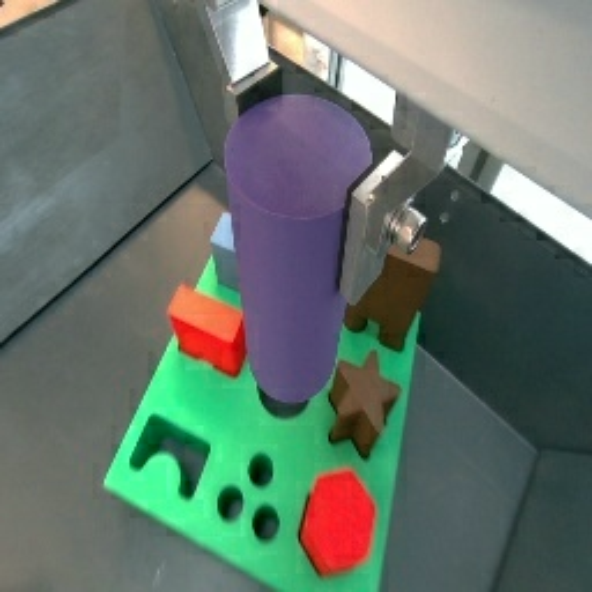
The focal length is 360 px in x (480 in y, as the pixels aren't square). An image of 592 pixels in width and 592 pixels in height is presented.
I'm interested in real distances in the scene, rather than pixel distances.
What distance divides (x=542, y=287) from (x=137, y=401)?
398mm

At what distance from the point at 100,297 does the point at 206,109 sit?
240mm

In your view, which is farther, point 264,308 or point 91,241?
point 91,241

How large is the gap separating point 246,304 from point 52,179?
1.282 ft

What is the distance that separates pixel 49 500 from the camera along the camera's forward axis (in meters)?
0.337

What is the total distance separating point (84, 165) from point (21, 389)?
209 mm

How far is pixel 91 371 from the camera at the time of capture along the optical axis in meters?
0.393

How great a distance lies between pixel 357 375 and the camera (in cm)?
29.4

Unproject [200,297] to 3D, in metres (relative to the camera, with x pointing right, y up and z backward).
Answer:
(-0.079, -0.001, -0.319)

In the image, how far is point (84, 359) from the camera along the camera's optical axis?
15.67 inches

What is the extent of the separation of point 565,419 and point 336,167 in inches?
13.97

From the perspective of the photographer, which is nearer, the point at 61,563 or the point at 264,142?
the point at 264,142

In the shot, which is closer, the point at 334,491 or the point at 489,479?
the point at 334,491

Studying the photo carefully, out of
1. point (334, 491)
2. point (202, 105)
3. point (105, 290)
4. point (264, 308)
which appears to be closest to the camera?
point (264, 308)

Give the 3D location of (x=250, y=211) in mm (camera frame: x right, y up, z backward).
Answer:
(-12, 20, -117)

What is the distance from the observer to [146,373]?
15.54 inches

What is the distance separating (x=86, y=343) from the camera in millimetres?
406

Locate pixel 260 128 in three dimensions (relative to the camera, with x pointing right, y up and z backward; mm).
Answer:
(-11, 47, -134)

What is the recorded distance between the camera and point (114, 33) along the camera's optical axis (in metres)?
0.464

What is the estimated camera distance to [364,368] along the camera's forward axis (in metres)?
0.296

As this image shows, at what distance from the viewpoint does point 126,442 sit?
314 mm

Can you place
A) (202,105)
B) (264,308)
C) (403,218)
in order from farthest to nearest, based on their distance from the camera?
(202,105) > (264,308) > (403,218)

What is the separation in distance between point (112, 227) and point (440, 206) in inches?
15.36
